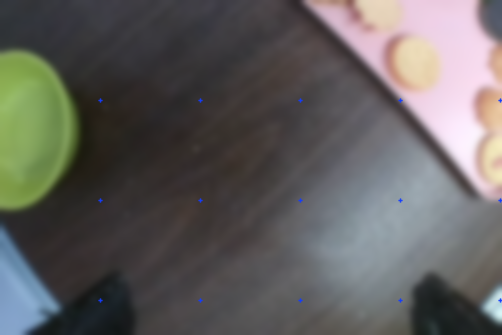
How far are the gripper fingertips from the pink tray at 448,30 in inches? 11.4 in
